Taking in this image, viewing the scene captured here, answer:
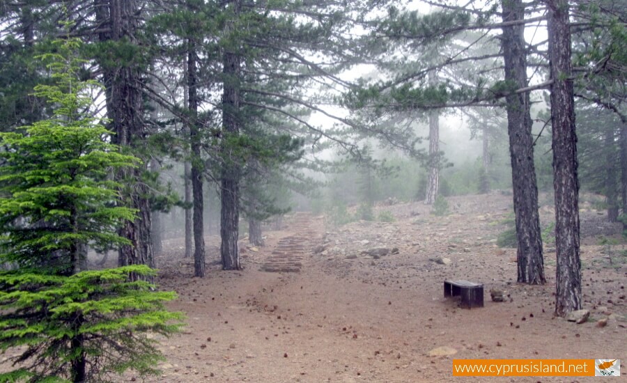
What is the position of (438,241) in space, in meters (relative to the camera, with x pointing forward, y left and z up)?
(18.30, -5.25, -2.09)

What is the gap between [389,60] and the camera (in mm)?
14664

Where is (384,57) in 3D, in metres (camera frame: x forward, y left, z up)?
(13.95, -2.26, 4.29)

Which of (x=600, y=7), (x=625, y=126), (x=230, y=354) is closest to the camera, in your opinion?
(x=230, y=354)

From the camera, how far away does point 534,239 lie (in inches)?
390

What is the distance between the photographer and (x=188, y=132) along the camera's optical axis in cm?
1126

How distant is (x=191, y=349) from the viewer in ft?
22.0

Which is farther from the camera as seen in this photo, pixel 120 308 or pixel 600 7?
pixel 600 7

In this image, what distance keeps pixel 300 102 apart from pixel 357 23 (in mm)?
2939

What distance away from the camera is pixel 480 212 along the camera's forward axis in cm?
2397

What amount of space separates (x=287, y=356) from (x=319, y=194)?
880 inches

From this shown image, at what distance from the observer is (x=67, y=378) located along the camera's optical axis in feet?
13.5

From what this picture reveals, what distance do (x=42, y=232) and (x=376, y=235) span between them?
18.6 meters

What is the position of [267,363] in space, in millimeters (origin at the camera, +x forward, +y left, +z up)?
(6176, 646, -2431)

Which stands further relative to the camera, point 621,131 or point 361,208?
point 361,208

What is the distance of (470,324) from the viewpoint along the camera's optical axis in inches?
311

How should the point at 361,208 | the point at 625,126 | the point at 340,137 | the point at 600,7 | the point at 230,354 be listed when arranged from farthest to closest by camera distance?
the point at 361,208, the point at 340,137, the point at 625,126, the point at 600,7, the point at 230,354

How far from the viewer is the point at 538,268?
393 inches

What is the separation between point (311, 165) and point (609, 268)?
14738 millimetres

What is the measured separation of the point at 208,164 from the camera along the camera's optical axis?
45.2 ft

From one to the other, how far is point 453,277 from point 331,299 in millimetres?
3644

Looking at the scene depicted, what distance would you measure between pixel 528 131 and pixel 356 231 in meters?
14.4
